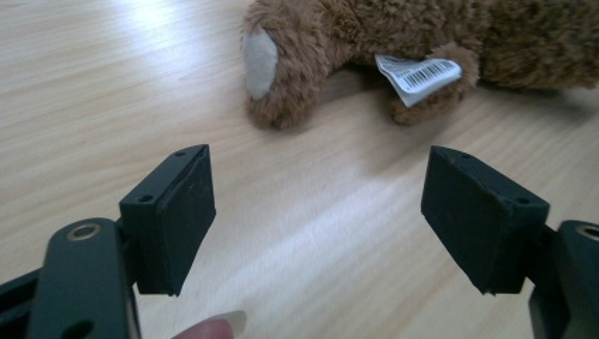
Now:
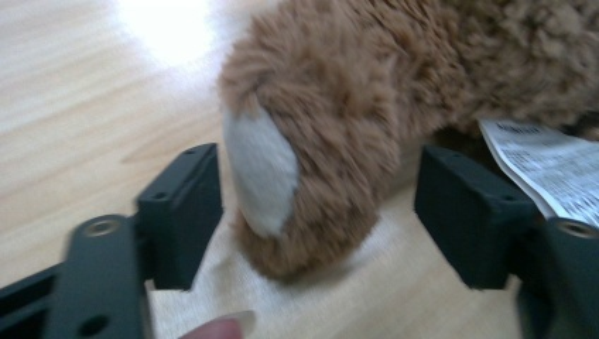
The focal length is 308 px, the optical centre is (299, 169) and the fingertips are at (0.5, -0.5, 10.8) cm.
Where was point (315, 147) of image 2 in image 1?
[285, 42]
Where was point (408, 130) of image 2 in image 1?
[334, 52]
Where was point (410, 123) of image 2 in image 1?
[335, 49]
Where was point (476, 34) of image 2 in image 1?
[361, 4]
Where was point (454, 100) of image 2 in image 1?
[356, 38]
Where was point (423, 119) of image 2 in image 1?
[341, 47]
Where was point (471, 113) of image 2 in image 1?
[368, 47]
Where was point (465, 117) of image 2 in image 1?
[365, 50]
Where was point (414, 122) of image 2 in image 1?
[337, 48]
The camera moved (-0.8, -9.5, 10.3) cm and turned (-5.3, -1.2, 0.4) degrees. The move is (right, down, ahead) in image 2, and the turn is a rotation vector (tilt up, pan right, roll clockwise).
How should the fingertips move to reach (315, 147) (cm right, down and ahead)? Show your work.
Same point in image 1: (285, 42)
Lens distortion: small
Without the rotation = (285, 42) rotated by (5.3, 1.2, -0.4) degrees = (290, 7)
Parallax in y = 7 − 147 = -140 px
Pixels from centre = 7 − 169 = -162 px
Depth = (focal length × move down − pixels from centre × move ahead) / parallax = (308 × (-9.5) − (-162) × 10.3) / (-140) = (-2926 − (-1668.6)) / (-140) = -1257.4 / (-140) = 9.0 cm
Right of the camera = (x − centre x) × depth / focal length = (315 − 299) × 9.0 / 308 = 0.5 cm
Down from the camera = (y − centre y) × depth / focal length = (147 − 169) × 9.0 / 308 = -0.6 cm
Offset = (right, down, depth) − fingertips = (0.5, -0.6, 9.0) − (0.5, -0.5, 10.8) = (0.0, -0.1, -1.8) cm
If I closed now, would that point be between the fingertips? yes
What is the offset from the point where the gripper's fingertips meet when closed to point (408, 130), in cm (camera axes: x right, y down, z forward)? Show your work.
Same point in image 1: (334, 52)
Lens distortion: small
Without the rotation = (334, 52) rotated by (5.3, 1.2, -0.4) degrees = (341, 17)
Parallax in y = 17 − 130 = -113 px
Pixels from centre = 17 − 169 = -152 px
Depth = (focal length × move down − pixels from centre × move ahead) / parallax = (308 × (-9.5) − (-152) × 10.3) / (-113) = (-2926 − (-1565.6)) / (-113) = -1360.4 / (-113) = 12.0 cm
Right of the camera = (x − centre x) × depth / focal length = (408 − 299) × 12.0 / 308 = 4.2 cm
Down from the camera = (y − centre y) × depth / focal length = (130 − 169) × 12.0 / 308 = -1.5 cm
Offset = (right, down, depth) − fingertips = (4.2, -1.5, 12.0) − (0.5, -0.5, 10.8) = (3.7, -1.0, 1.2) cm
If I closed now, would that point be between the fingertips? maybe
